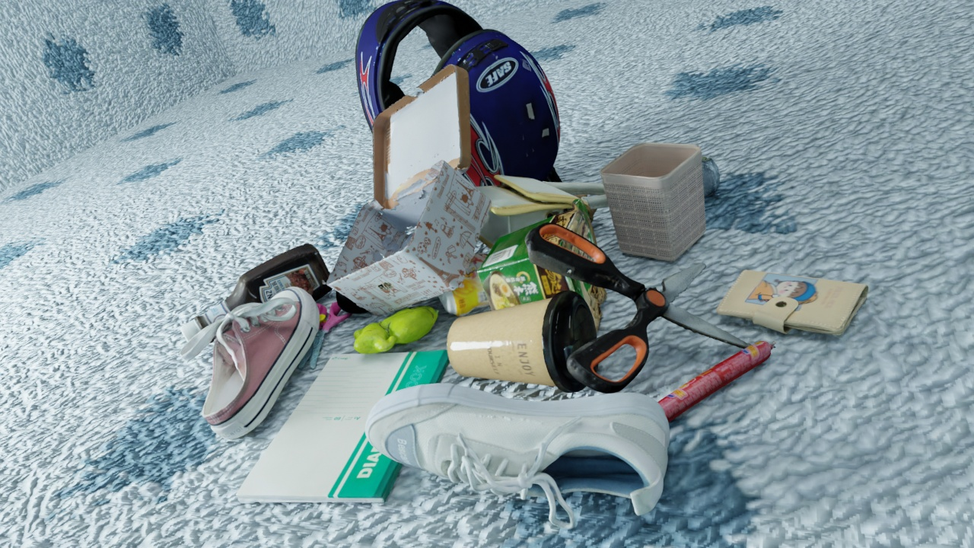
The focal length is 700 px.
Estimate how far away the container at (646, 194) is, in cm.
80.8
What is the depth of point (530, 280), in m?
0.680
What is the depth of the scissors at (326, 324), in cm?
85.2
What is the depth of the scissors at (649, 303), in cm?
61.8
